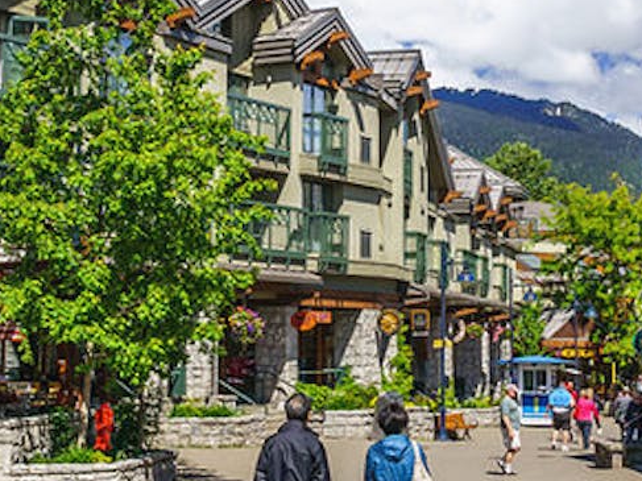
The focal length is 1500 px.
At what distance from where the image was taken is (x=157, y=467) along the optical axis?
23157 mm

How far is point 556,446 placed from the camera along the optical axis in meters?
36.7

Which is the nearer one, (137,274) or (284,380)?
(137,274)

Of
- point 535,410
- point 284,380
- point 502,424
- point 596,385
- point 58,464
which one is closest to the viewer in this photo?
point 58,464

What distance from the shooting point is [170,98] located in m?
22.6

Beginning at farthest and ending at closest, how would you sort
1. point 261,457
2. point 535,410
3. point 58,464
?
point 535,410 > point 58,464 > point 261,457

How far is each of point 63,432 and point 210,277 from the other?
3.42 m

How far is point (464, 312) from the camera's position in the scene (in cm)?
5348

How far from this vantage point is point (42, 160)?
22.0 meters

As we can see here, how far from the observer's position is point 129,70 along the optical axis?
22557 mm

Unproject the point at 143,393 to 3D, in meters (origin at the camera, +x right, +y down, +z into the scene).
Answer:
(-2.91, 2.50, 24.84)

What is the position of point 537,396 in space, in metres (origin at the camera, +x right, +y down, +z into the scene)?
(7.25, 5.20, 50.29)

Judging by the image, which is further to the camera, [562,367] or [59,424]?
[562,367]

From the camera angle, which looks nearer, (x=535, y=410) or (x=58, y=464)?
(x=58, y=464)

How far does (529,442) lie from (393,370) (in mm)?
5553

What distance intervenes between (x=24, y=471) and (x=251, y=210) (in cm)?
562

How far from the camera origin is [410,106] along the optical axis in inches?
1969

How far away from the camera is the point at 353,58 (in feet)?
145

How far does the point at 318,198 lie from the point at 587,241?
38.5 ft

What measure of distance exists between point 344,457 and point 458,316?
23361mm

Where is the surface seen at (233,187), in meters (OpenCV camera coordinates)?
(-1.32, -0.81, 22.86)

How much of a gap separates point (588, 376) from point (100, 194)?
4833cm

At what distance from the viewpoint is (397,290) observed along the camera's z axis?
44.9 m
